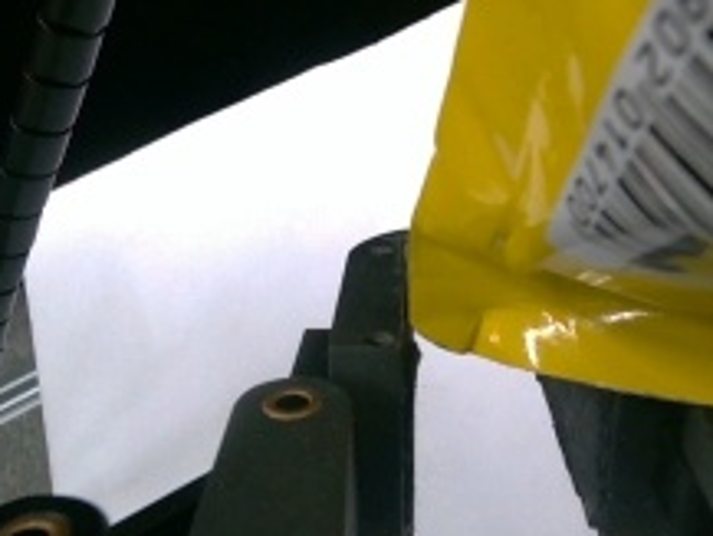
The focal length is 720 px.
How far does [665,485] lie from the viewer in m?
0.075

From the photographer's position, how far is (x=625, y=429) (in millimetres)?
75

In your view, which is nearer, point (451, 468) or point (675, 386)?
point (675, 386)

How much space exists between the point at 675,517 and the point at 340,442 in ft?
0.122

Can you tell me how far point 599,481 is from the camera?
79 millimetres

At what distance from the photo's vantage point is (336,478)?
6.4 cm

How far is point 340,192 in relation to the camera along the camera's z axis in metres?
0.325

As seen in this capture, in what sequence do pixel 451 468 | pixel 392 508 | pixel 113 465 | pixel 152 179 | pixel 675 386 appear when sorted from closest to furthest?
pixel 675 386 → pixel 392 508 → pixel 451 468 → pixel 113 465 → pixel 152 179

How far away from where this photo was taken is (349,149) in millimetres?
345

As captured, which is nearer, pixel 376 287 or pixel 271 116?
pixel 376 287

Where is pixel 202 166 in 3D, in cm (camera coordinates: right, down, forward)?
(-7.7, -5.2, 37.1)

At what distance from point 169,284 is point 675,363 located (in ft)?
0.918

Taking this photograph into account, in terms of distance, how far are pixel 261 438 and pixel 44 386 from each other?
26.0 centimetres

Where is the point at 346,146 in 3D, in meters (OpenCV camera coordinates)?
(-0.004, -0.059, 0.347)

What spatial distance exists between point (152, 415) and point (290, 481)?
8.76 inches

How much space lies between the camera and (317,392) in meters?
0.076

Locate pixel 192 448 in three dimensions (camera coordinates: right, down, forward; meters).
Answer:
(-0.057, 0.063, 0.258)

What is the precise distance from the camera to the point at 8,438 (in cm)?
122.9

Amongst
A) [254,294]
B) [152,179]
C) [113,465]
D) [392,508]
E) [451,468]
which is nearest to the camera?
[392,508]

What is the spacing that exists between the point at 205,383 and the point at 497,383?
0.110 metres

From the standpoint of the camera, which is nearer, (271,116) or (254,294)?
(254,294)

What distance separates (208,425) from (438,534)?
9.5cm

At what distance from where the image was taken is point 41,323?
32.6cm
